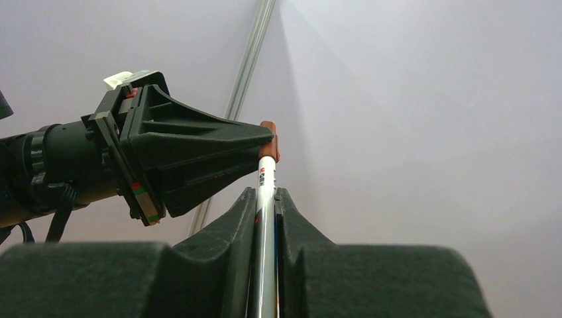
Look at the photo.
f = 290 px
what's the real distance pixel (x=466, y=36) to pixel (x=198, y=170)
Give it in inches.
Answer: It comes to 26.7 inches.
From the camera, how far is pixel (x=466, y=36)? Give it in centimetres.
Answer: Pixel (x=466, y=36) sits about 60.7 centimetres away.
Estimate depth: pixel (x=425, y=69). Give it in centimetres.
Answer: Maybe 64.4 centimetres.
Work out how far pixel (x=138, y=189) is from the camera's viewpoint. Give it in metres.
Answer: I'd estimate 0.168 metres.
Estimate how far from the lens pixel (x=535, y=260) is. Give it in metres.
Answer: Roughly 0.539 metres.
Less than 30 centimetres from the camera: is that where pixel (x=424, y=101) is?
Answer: no
